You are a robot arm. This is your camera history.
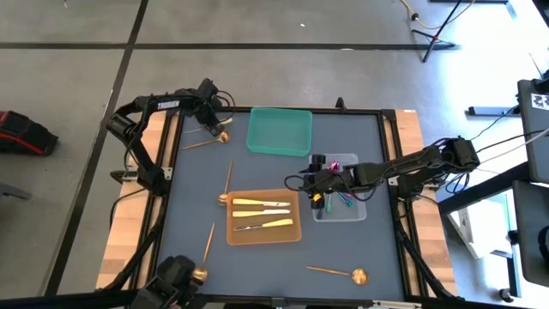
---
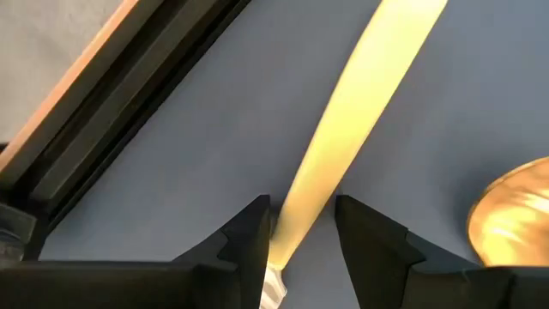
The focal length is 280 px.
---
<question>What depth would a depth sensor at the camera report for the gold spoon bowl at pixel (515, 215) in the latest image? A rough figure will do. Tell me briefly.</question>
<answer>It's 10 cm away.</answer>
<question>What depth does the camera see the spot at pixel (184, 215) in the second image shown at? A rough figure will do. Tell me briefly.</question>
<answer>The spot at pixel (184, 215) in the second image shown sits about 12 cm away.</answer>
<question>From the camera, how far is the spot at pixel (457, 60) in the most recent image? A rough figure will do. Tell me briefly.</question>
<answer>The depth is 11 cm.</answer>
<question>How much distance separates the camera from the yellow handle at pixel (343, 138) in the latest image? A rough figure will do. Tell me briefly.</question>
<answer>Close to 11 cm.</answer>
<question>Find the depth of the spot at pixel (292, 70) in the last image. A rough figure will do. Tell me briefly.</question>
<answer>The depth is 11 cm.</answer>
